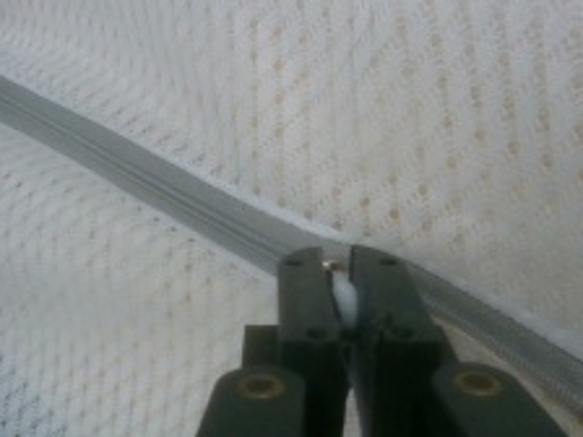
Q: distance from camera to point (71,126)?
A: Its depth is about 0.193 m.
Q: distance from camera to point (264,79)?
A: Its depth is about 0.164 m.
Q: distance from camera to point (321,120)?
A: Its depth is about 0.156 m.
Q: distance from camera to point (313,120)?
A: Its depth is about 0.157 m.
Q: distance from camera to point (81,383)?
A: Its depth is about 0.175 m.
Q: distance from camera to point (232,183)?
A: Its depth is about 0.167 m.
